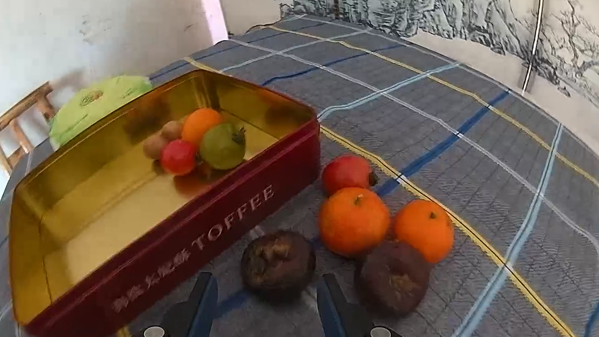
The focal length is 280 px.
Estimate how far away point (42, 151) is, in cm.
33.7
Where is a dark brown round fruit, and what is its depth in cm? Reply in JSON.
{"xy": [391, 279], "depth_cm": 12.1}
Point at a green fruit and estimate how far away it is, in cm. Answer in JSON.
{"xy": [222, 148], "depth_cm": 20.5}
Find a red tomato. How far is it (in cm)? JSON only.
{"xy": [179, 153], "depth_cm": 21.3}
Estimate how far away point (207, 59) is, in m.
0.439
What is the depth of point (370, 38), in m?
0.431
